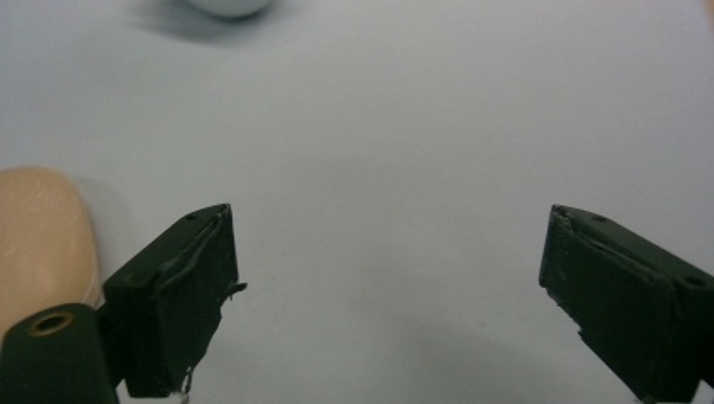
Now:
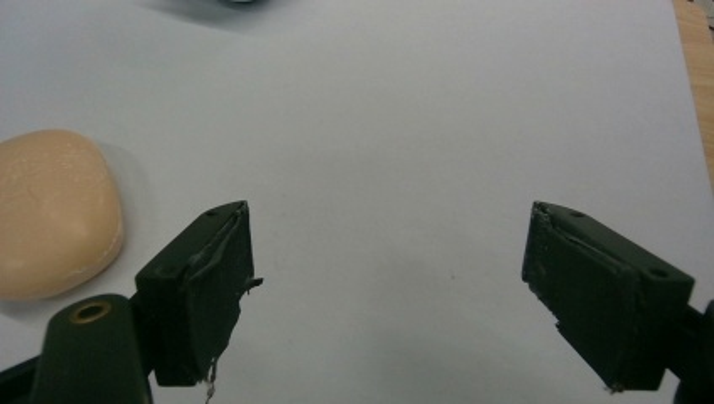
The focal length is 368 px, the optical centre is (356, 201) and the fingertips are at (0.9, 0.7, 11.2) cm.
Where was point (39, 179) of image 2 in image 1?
[3, 226]
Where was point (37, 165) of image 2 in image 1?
[0, 210]
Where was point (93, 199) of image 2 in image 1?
[62, 247]
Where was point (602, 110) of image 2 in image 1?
[629, 111]
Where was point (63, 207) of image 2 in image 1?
[26, 260]
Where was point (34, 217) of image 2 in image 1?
out of view
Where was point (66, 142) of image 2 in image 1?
[36, 181]
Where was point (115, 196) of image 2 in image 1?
[90, 240]
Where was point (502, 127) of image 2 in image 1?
[517, 131]
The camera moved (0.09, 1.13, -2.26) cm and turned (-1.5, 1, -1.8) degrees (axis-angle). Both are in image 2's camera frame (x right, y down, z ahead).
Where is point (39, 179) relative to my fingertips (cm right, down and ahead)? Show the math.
In image 1: (3, 226)
Lens distortion: small
Corrected for the turn = (3, 226) rotated by (1.5, -1, 1.8) degrees = (-10, 205)
Shift in x = -10 - 39 = -49 px
Pixels from centre = -10 - 356 = -366 px
Depth = (focal length * move right - pixels from centre * move ahead) / shift = (368 * 0.09 - (-366) * (-2.26)) / (-49) = (33.12 - 827.16) / (-49) = -794.04 / (-49) = 16.2 cm
Right of the camera = (x - centre x) * depth / focal length = (39 - 356) * 16.2 / 368 = -14.0 cm
Down from the camera = (y - centre y) * depth / focal length = (179 - 201) * 16.2 / 368 = -1.0 cm
Offset = (right, down, depth) - fingertips = (-14.0, -1.0, 16.2) - (0.9, 0.7, 11.2) = (-14.9, -1.7, 5.0) cm
Between the fingers? no
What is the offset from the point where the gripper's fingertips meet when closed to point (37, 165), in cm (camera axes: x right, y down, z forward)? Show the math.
In image 1: (0, 210)
Lens distortion: small
Corrected for the turn = (0, 210) rotated by (1.5, -1, 1.8) degrees = (-13, 189)
Shift in x = -13 - 37 = -50 px
Pixels from centre = -13 - 356 = -369 px
Depth = (focal length * move right - pixels from centre * move ahead) / shift = (368 * 0.09 - (-369) * (-2.26)) / (-50) = (33.12 - 833.94) / (-50) = -800.82 / (-50) = 16.0 cm
Right of the camera = (x - centre x) * depth / focal length = (37 - 356) * 16.0 / 368 = -13.9 cm
Down from the camera = (y - centre y) * depth / focal length = (165 - 201) * 16.0 / 368 = -1.6 cm
Offset = (right, down, depth) - fingertips = (-13.9, -1.6, 16.0) - (0.9, 0.7, 11.2) = (-14.8, -2.3, 4.8) cm
Between the fingers? no
